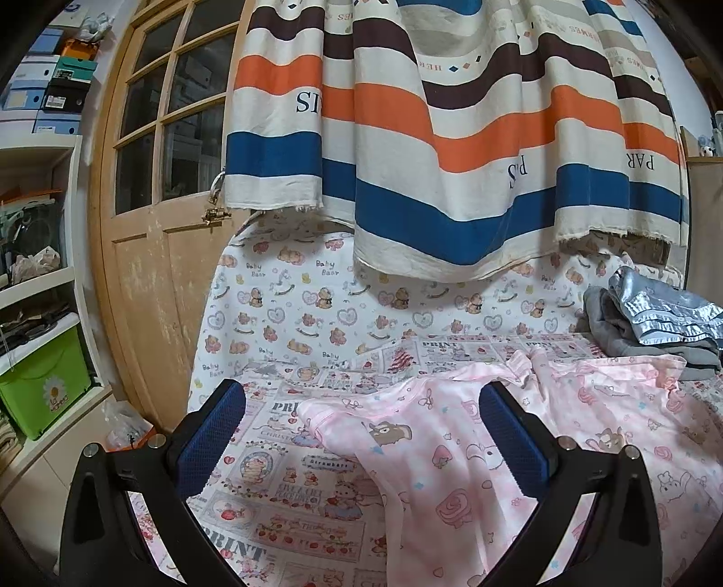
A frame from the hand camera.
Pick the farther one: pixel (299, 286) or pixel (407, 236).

pixel (299, 286)

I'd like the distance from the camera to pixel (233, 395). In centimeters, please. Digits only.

9.5

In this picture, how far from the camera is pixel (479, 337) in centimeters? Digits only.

41.4

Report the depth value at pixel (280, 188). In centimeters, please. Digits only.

34.6

